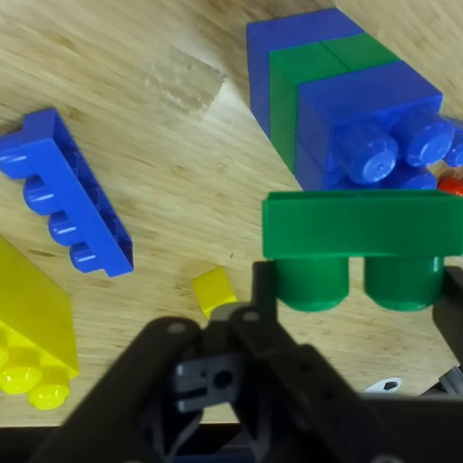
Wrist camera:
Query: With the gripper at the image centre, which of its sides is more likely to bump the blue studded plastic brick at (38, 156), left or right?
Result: left
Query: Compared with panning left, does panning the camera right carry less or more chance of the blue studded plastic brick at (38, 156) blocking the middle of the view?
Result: less
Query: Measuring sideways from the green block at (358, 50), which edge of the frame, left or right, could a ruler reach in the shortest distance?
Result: right
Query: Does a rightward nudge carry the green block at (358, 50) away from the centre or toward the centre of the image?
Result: away from the centre
